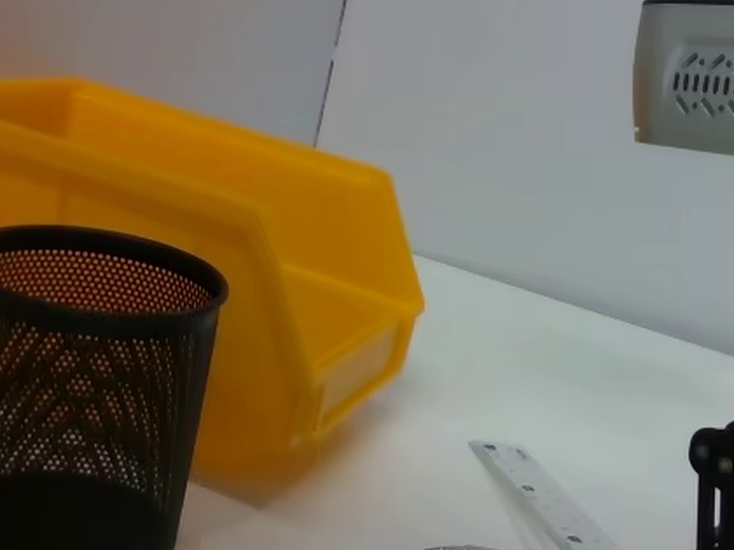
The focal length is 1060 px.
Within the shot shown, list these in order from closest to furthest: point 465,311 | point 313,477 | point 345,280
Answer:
point 313,477
point 345,280
point 465,311

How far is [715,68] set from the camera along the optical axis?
291mm

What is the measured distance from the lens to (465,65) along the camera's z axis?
0.832 metres

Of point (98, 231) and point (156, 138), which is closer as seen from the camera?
point (98, 231)

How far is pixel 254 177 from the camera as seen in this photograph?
1.774 feet

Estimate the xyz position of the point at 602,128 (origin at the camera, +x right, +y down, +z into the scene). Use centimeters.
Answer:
(17.9, -11.2, 80.9)

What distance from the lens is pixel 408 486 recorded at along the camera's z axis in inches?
18.74

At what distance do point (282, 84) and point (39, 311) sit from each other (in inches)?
20.29

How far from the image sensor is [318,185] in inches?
20.89

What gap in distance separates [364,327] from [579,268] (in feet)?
1.165

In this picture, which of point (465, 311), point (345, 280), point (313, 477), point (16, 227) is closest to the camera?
point (16, 227)

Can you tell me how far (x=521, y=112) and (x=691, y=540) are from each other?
16.65 inches

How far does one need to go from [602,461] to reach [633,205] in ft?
1.029

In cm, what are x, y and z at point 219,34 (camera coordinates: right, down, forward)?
(-9.5, -15.5, 69.5)

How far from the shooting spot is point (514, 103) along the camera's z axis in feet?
2.711

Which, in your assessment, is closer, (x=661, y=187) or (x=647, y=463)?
(x=647, y=463)

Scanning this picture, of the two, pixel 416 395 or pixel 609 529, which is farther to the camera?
pixel 416 395

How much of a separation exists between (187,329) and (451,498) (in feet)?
0.636

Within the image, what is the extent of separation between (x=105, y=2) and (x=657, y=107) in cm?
36.8

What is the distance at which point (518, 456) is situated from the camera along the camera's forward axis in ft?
1.728

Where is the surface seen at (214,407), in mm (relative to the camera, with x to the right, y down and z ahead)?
(-61, 54, 431)

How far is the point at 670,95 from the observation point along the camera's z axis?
11.81 inches

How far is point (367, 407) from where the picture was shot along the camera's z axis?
552 millimetres
